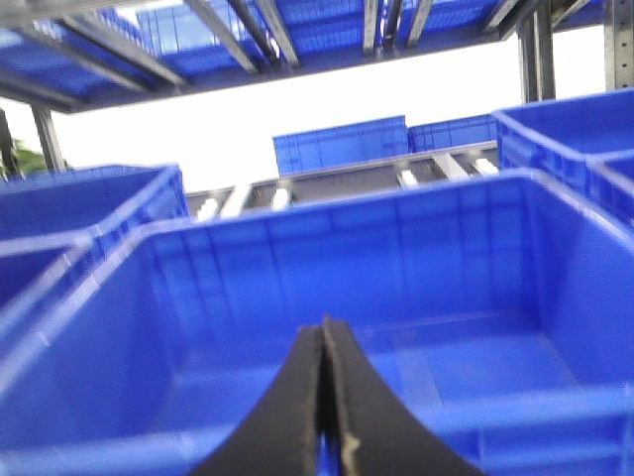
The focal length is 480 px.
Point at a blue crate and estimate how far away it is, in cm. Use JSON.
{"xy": [374, 139], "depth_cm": 146.4}
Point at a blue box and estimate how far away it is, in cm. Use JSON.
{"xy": [62, 218], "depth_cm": 87.2}
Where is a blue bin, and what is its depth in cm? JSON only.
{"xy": [474, 129], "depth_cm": 169.0}
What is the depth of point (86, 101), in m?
2.121
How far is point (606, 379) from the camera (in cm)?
37.7
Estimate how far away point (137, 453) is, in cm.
23.3
